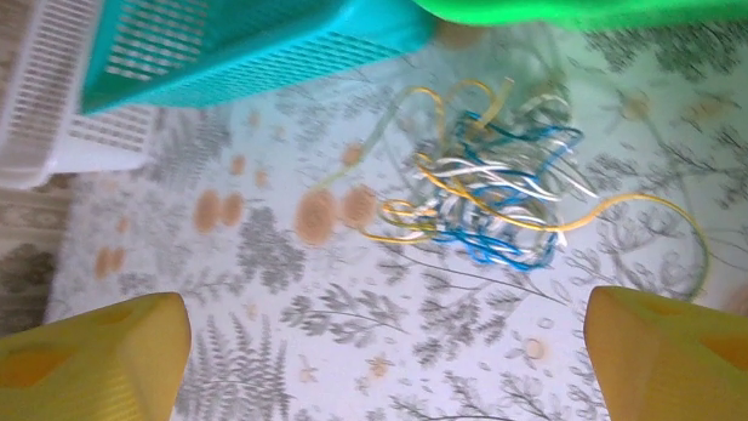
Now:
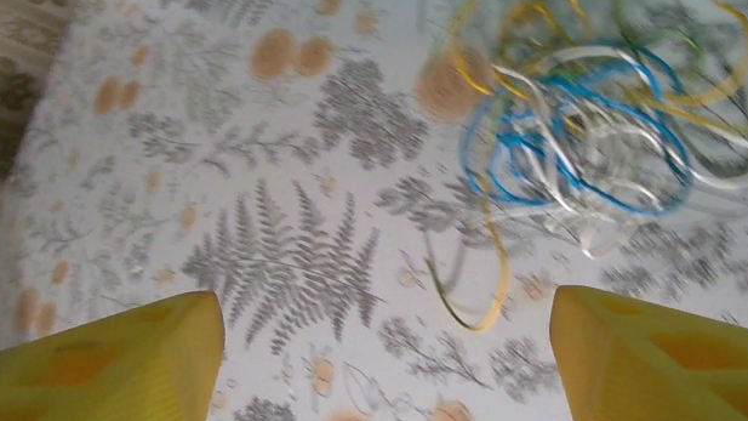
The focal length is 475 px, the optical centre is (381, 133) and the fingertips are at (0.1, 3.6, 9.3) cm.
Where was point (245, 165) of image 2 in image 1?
[199, 305]
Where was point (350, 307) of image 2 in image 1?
[274, 407]
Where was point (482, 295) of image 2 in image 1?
[349, 381]
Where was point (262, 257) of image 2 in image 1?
[216, 379]
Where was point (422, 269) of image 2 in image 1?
[313, 367]
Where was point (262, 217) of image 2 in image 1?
[214, 346]
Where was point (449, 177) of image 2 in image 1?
[320, 291]
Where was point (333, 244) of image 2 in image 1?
[259, 358]
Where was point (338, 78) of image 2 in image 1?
[248, 224]
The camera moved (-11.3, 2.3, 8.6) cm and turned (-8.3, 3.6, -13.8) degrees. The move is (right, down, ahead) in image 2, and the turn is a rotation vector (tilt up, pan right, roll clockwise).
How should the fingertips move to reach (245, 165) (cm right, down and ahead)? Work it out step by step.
Same point in image 1: (199, 305)
Lens distortion: small
Without the rotation = (199, 305) rotated by (8.3, -3.6, 13.8) degrees = (143, 184)
Parallax in x = 143 − 245 = -102 px
Pixels from centre = 143 − 381 = -238 px
Depth = (focal length × move right − pixels from centre × move ahead) ÷ parallax = (475 × (-11.3) − (-238) × 8.6) ÷ (-102) = (-5367.5 − (-2046.8)) ÷ (-102) = -3320.7 ÷ (-102) = 32.6 cm
Right of the camera = (x − centre x) × depth ÷ focal length = (245 − 381) × 32.6 ÷ 475 = -9.3 cm
Down from the camera = (y − centre y) × depth ÷ focal length = (165 − 133) × 32.6 ÷ 475 = 2.2 cm
Offset = (right, down, depth) − fingertips = (-9.3, 2.2, 32.6) − (0.1, 3.6, 9.3) = (-9.4, -1.4, 23.3) cm
Is that point where the fingertips would close? no
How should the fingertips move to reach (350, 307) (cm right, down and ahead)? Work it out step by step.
Same point in image 1: (274, 407)
Lens distortion: small
Without the rotation = (274, 407) rotated by (8.3, -3.6, 13.8) degrees = (198, 292)
Parallax in x = 198 − 350 = -152 px
Pixels from centre = 198 − 381 = -183 px
Depth = (focal length × move right − pixels from centre × move ahead) ÷ parallax = (475 × (-11.3) − (-183) × 8.6) ÷ (-152) = (-5367.5 − (-1573.8)) ÷ (-152) = -3793.7 ÷ (-152) = 25.0 cm
Right of the camera = (x − centre x) × depth ÷ focal length = (350 − 381) × 25.0 ÷ 475 = -1.6 cm
Down from the camera = (y − centre y) × depth ÷ focal length = (307 − 133) × 25.0 ÷ 475 = 9.2 cm
Offset = (right, down, depth) − fingertips = (-1.6, 9.2, 25.0) − (0.1, 3.6, 9.3) = (-1.7, 5.6, 15.7) cm
Is that point where the fingertips would close? no
